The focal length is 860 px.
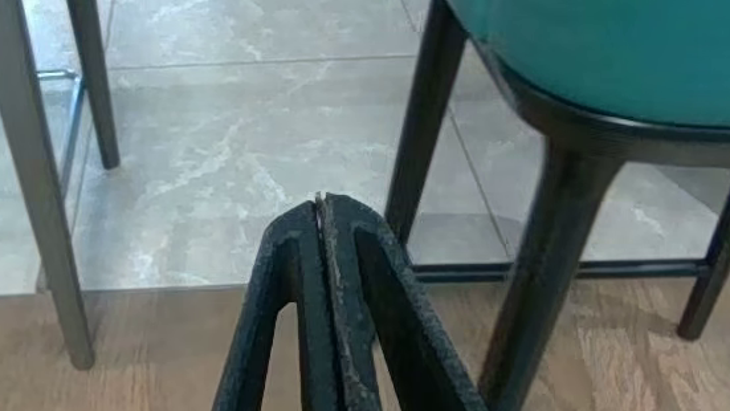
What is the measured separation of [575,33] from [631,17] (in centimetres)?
2.9

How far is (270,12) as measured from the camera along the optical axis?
1.78 m

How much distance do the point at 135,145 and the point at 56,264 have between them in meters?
0.51

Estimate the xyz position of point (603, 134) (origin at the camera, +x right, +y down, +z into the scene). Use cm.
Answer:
(12.1, -3.6, 46.1)

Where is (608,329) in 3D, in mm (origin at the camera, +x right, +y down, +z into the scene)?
(301, 158, 1107)

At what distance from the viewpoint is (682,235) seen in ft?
4.16

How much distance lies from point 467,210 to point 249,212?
0.32 m

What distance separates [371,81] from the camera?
157.3 cm

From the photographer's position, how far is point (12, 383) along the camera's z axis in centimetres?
96.5

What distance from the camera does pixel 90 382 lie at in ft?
3.21

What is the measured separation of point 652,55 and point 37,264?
3.079ft

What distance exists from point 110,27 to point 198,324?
2.849 ft

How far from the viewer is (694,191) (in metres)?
1.35

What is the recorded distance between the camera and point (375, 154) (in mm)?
1395

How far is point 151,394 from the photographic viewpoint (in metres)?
0.97

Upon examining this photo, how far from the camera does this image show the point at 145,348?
1026mm

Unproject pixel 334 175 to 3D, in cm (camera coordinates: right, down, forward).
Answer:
(-5.3, -4.5, 134.2)
